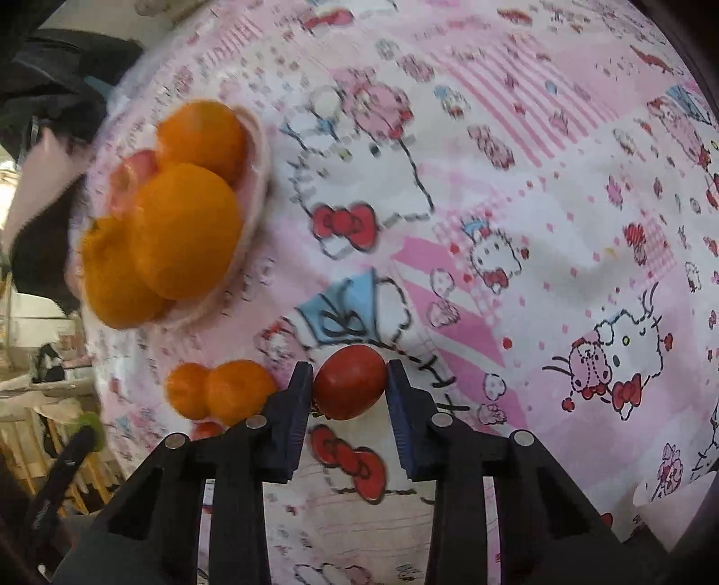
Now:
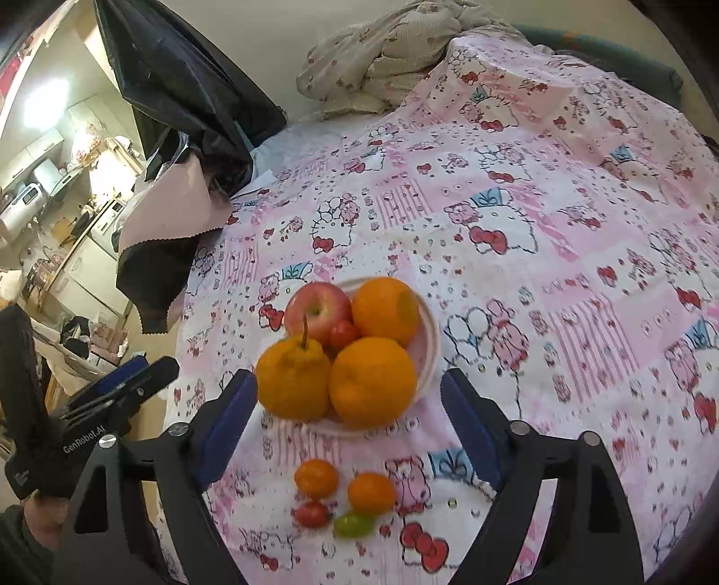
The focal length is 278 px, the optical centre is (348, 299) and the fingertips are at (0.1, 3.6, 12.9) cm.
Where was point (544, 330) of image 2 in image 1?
[429, 74]
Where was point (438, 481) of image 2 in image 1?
[328, 350]
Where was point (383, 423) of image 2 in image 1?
[219, 282]
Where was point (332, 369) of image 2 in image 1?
[130, 241]
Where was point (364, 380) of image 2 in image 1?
[144, 229]
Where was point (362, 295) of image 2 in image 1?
[158, 137]
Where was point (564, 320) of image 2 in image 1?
[459, 56]
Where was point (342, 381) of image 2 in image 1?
[134, 247]
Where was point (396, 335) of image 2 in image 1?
[198, 159]
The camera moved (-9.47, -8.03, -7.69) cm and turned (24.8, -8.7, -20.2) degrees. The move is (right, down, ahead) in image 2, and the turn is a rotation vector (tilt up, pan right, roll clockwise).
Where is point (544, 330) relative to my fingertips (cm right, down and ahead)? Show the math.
Same point in image 1: (429, 74)
Lens distortion: too large to triangulate
Depth by eye ≈ 23.2 cm
Right of the camera ≈ 20.2 cm
Down from the camera ≈ 3.2 cm
From the fingertips = (right, down, depth) - fingertips = (20.2, 3.2, 23.2) - (0.1, 3.6, 12.9) = (20.1, -0.4, 10.3) cm
Would closing now pinch that exact spot? no
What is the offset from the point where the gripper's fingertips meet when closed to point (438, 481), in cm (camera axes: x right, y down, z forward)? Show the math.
Same point in image 1: (328, 350)
Lens distortion: too large to triangulate
Depth by eye ≈ 20.6 cm
Right of the camera ≈ 8.3 cm
Down from the camera ≈ 16.8 cm
From the fingertips = (right, down, depth) - fingertips = (8.3, 16.8, 20.6) - (0.1, 3.6, 12.9) = (8.2, 13.2, 7.7) cm
Would closing now pinch that exact spot? no
